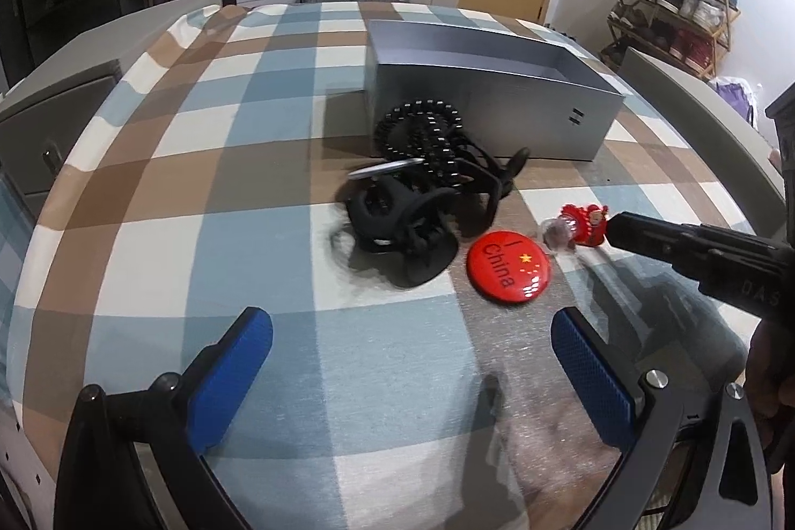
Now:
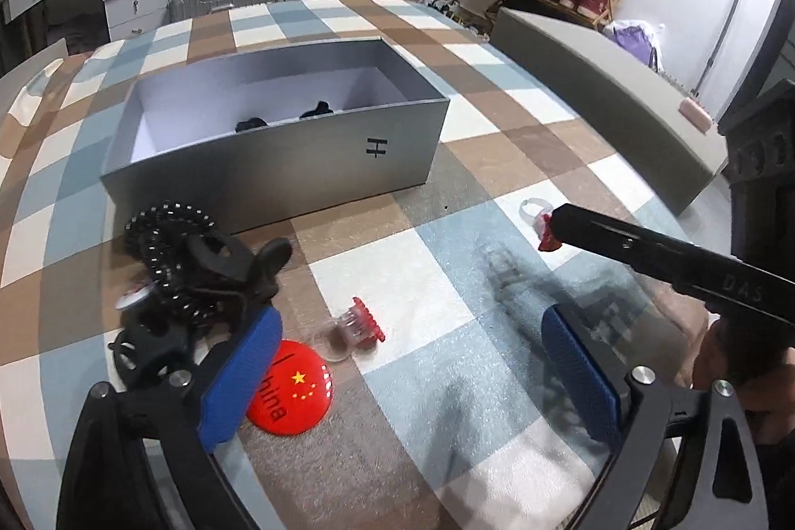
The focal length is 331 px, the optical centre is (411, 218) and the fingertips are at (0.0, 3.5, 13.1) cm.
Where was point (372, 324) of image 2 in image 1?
[584, 226]
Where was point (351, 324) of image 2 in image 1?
[568, 223]
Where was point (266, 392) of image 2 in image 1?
[498, 264]
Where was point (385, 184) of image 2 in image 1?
[567, 152]
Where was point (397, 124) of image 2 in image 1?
[590, 104]
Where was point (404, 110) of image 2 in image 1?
[597, 94]
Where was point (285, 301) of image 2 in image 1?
[503, 212]
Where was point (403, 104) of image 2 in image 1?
[597, 89]
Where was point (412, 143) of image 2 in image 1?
[595, 124]
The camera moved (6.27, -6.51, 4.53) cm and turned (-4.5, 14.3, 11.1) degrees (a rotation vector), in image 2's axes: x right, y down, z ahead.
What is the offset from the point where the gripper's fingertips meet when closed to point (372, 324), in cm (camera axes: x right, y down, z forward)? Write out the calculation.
In image 1: (584, 226)
Lens distortion: large, but it mostly cancels out here
With the camera's turn undone = (584, 226) rotated by (4.5, -14.3, -11.1) degrees = (486, 177)
Parallax in y = 177 - 324 = -147 px
Pixels from centre = 177 - 218 = -41 px
Depth = (focal length × move down - pixels from centre × move ahead) / parallax = (331 × (-6.51) - (-41) × 4.53) / (-147) = (-2154.81 - (-185.73)) / (-147) = -1969.08 / (-147) = 13.4 cm
Right of the camera = (x - centre x) × depth / focal length = (372 - 411) × 13.4 / 331 = -1.6 cm
Down from the camera = (y - centre y) × depth / focal length = (324 - 218) × 13.4 / 331 = 4.3 cm
Offset = (right, down, depth) - fingertips = (-1.6, 4.3, 13.4) - (0.0, 3.5, 13.1) = (-1.6, 0.8, 0.3) cm
Between the fingers? yes
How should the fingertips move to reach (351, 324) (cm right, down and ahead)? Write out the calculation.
In image 1: (568, 223)
Lens distortion: small
With the camera's turn undone = (568, 223) rotated by (4.5, -14.3, -11.1) degrees = (473, 177)
Parallax in y = 177 - 324 = -147 px
Pixels from centre = 177 - 218 = -41 px
Depth = (focal length × move down - pixels from centre × move ahead) / parallax = (331 × (-6.51) - (-41) × 4.53) / (-147) = (-2154.81 - (-185.73)) / (-147) = -1969.08 / (-147) = 13.4 cm
Right of the camera ≈ -2.5 cm
Down from the camera ≈ 4.5 cm
Offset = (right, down, depth) - fingertips = (-2.5, 4.5, 13.4) - (0.0, 3.5, 13.1) = (-2.5, 1.0, 0.3) cm
Between the fingers? maybe
